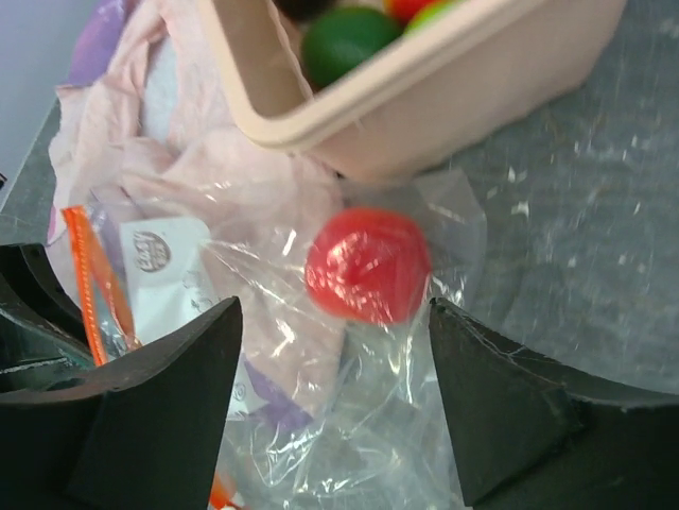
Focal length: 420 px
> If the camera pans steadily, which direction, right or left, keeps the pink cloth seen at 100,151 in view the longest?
left
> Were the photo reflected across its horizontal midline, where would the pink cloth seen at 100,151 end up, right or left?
left
